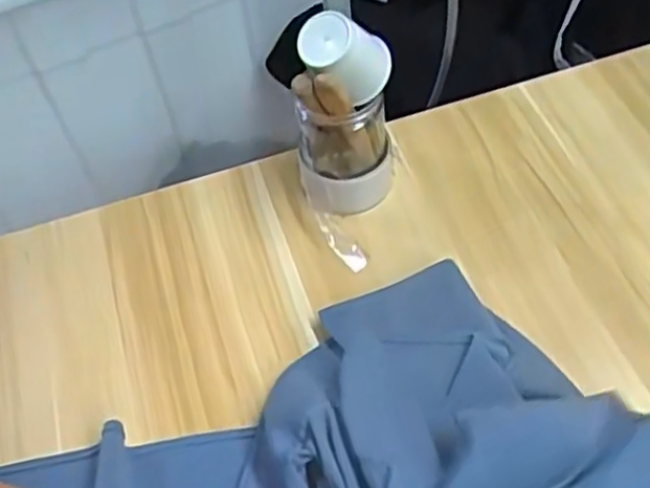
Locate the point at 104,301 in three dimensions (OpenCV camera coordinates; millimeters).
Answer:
(-198, 51, 683)

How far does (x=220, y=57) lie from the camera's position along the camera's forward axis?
42.75 inches

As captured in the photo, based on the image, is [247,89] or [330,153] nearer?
[330,153]

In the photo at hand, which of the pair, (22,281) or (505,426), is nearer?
(505,426)

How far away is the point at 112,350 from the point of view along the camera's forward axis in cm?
66.7

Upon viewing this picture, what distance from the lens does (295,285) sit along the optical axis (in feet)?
2.191

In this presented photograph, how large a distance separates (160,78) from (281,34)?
0.183 m

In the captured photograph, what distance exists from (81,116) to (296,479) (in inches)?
27.90

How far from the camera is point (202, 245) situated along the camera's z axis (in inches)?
27.41

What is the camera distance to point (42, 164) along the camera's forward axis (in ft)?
3.450

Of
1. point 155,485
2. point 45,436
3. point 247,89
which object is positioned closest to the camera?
point 155,485

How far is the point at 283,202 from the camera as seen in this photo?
27.26 inches

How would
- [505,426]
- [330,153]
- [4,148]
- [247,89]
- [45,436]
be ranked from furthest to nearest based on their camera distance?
1. [247,89]
2. [4,148]
3. [330,153]
4. [45,436]
5. [505,426]

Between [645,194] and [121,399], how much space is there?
490 millimetres

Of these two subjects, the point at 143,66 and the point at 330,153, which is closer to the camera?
the point at 330,153

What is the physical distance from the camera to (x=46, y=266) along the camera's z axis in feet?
2.258

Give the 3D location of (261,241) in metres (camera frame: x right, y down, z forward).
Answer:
(-0.058, -0.002, 0.688)

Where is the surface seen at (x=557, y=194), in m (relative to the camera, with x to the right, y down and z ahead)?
(0.210, -0.045, 0.687)

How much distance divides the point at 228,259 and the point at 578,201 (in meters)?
0.318

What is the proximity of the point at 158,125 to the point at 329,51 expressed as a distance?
0.603 m

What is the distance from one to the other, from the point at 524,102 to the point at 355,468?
0.434 m

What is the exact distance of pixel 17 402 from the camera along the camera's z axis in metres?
0.661

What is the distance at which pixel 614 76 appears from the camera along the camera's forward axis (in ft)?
2.523
